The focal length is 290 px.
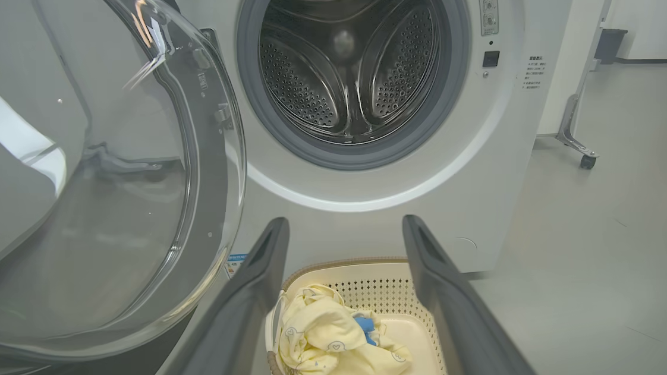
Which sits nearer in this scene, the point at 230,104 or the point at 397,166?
the point at 230,104

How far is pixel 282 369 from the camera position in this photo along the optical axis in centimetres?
39.9

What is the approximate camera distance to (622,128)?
133.5 centimetres

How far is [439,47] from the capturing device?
42.5 cm

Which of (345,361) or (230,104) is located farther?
(345,361)

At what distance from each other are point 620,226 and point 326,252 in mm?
834

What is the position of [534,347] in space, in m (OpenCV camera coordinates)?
(0.369, 0.295, 0.506)

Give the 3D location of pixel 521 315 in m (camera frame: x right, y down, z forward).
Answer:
(0.380, 0.259, 0.563)

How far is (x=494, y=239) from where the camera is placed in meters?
0.581

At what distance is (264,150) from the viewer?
49.2 cm

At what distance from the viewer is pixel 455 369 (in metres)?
0.062

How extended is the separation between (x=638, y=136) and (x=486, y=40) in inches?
56.64

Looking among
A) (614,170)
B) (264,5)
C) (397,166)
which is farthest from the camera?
(614,170)

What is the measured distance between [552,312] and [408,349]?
0.326 m

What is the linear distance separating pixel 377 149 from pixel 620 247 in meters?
0.719

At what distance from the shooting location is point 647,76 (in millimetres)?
2197

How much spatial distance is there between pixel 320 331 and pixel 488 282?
1.417 feet

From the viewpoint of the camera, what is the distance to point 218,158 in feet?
1.038

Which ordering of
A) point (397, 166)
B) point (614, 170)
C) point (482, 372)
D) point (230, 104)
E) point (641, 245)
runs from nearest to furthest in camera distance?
point (482, 372) < point (230, 104) < point (397, 166) < point (641, 245) < point (614, 170)

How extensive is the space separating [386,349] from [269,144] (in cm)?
40.5

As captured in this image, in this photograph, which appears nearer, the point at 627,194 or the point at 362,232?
the point at 362,232

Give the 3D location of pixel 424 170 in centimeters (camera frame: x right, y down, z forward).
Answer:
(16.1, -2.8, 51.4)

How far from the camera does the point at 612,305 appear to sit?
0.561m
